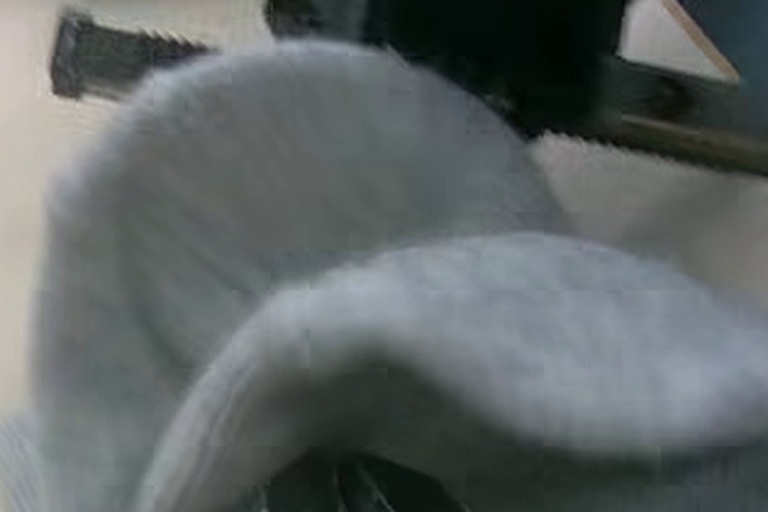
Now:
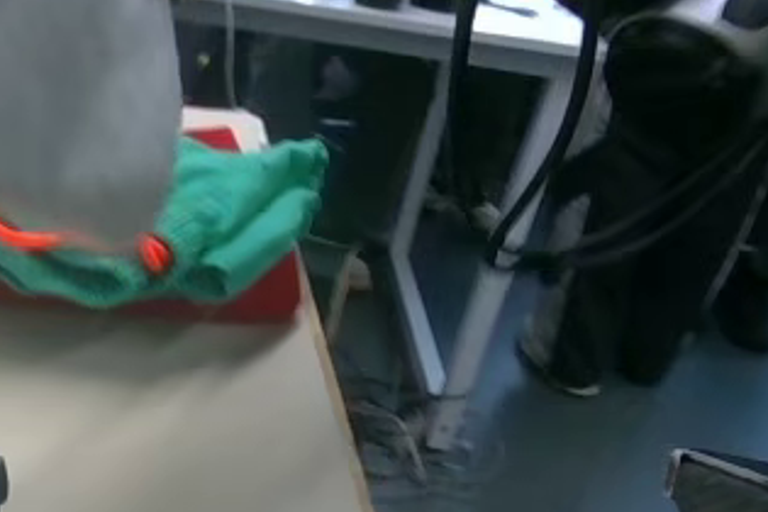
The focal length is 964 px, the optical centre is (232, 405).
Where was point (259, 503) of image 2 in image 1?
hidden
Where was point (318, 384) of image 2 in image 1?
out of view
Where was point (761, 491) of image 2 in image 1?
on the gripper
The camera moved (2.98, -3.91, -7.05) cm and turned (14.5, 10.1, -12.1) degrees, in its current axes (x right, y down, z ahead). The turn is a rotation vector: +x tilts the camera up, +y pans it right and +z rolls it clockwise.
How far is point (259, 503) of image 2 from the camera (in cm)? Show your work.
In image 1: hidden, so can't triangulate
Estimated depth ~ 31.6 cm
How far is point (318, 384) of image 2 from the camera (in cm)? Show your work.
In image 1: out of view, so can't triangulate
Estimated depth ~ 38.2 cm
